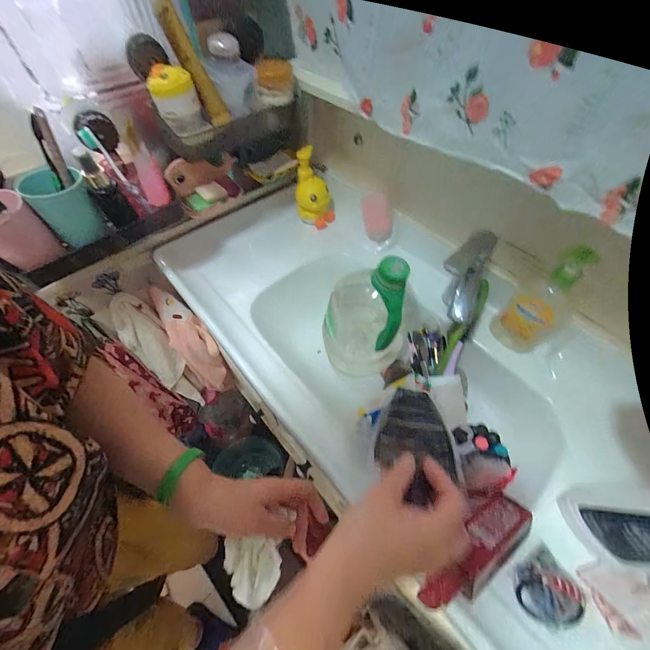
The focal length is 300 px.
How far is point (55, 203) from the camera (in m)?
0.42
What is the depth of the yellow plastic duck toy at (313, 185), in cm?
69.0
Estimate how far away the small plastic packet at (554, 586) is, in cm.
34.8
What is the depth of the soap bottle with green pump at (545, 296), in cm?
49.1
